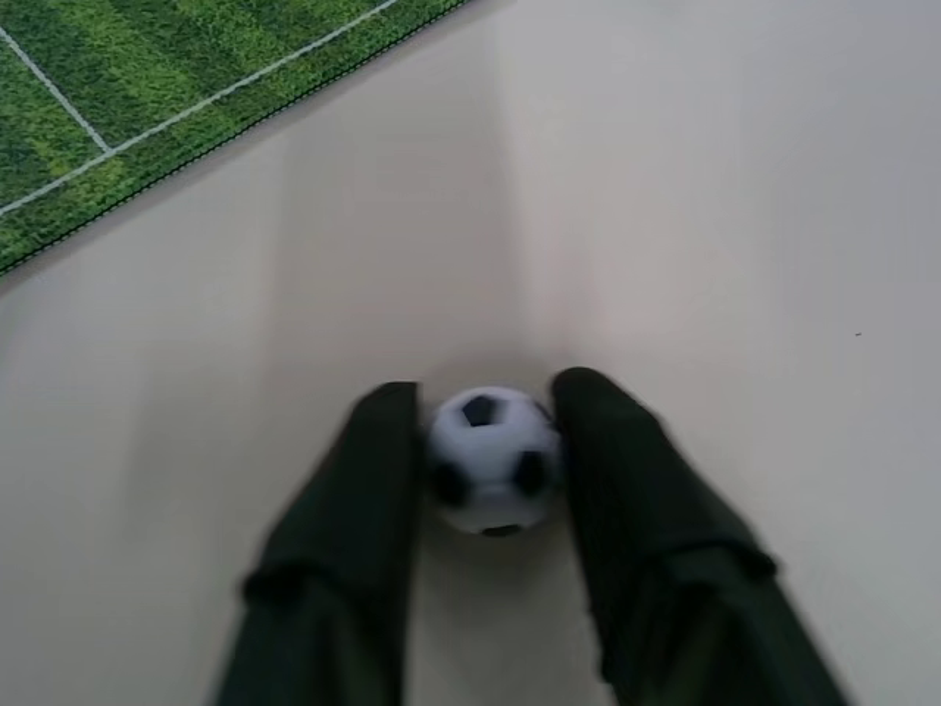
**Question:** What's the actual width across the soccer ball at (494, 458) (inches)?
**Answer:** Probably around 0.7 in.

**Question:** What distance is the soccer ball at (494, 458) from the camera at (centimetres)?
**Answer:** It's about 8.0 cm away.

